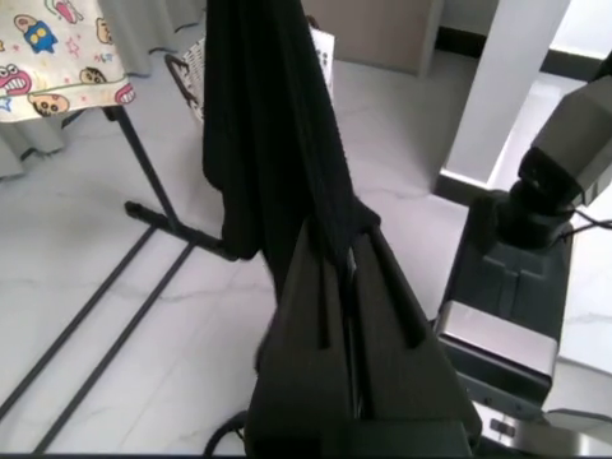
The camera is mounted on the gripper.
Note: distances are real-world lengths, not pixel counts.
Input: Measure the straight-line distance from the point at <148, 228> to the point at <383, 147>.
Output: About 0.79 metres
Input: If you measured straight from the point at <449, 251> to the point at <495, 239> with a ruler, what would you get?
Output: About 0.56 metres
Input: Depth-wise, which is further back, the point at <495, 239> or the point at <449, 251>?
Output: The point at <449, 251>
Input: Estimate the camera's range to the point at <148, 228>.
Output: About 1.20 metres
Input: Not the pixel distance, the real one: how far is the point at <562, 46> from the point at <528, 263>?
Output: About 1.29 metres
Input: the point at <562, 46> or the point at <528, 263> nearer to camera
Output: The point at <528, 263>
